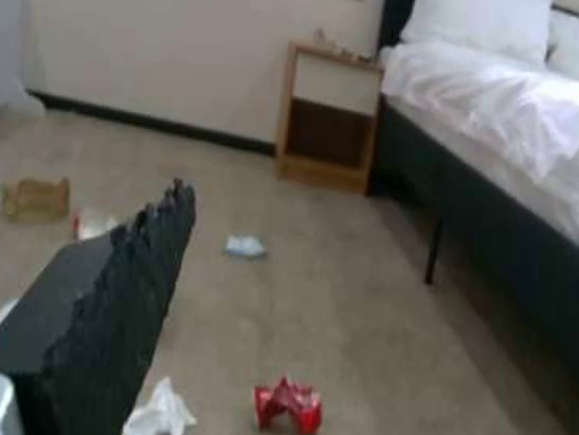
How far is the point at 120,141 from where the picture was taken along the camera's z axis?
2.232 meters

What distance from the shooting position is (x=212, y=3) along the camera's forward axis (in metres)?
2.388

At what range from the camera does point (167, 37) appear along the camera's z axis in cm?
240.3

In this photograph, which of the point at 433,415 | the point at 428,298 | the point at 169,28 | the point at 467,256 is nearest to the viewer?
the point at 433,415

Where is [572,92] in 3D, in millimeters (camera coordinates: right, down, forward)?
(603, -201, 1017)

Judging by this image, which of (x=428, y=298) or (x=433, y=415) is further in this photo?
(x=428, y=298)

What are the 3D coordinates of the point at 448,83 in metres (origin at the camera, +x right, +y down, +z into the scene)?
(0.492, -0.313, 1.529)

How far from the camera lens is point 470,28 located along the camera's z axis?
2.197m

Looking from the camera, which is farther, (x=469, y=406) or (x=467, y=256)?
(x=467, y=256)

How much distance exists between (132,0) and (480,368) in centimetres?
189.1

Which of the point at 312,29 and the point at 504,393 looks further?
the point at 312,29

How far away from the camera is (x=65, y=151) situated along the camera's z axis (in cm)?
199.4

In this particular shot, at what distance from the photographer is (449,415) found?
3.492ft

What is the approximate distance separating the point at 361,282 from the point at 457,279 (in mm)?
381

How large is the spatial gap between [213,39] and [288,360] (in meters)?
1.580

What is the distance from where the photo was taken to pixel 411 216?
7.157 feet

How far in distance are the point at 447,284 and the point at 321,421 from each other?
846 mm

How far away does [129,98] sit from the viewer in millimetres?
2444

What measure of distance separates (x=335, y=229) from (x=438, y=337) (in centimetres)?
62.8

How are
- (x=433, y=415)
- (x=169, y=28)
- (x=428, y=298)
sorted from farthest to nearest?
1. (x=169, y=28)
2. (x=428, y=298)
3. (x=433, y=415)

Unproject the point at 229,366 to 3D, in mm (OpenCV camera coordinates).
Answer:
(-117, 227, 1080)

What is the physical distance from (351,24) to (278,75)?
15.71 inches

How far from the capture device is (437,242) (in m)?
1.635
